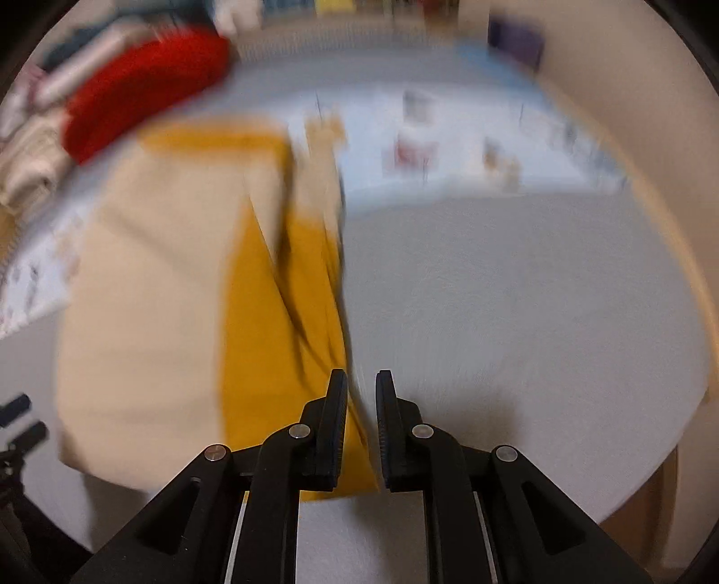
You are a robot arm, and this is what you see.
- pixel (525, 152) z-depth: 14in.
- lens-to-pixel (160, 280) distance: 7in.
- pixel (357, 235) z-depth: 11in.
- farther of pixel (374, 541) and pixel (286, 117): Pixel (286, 117).
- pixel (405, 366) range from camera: 9in.
